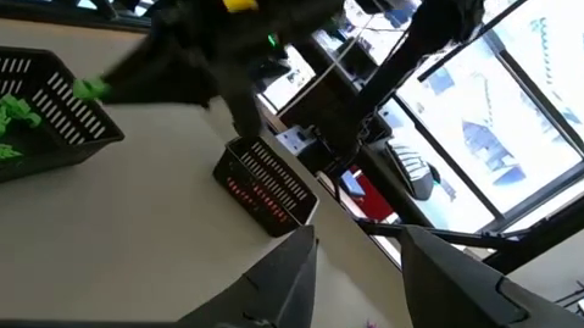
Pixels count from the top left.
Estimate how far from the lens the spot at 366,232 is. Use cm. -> 75.0 cm.
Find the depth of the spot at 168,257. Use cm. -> 41.6 cm.
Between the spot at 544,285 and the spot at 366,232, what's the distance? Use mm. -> 3215 mm.
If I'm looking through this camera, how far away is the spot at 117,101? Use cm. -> 31.9 cm.
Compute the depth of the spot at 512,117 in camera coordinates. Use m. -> 3.051 m.
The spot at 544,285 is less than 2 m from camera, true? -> No.
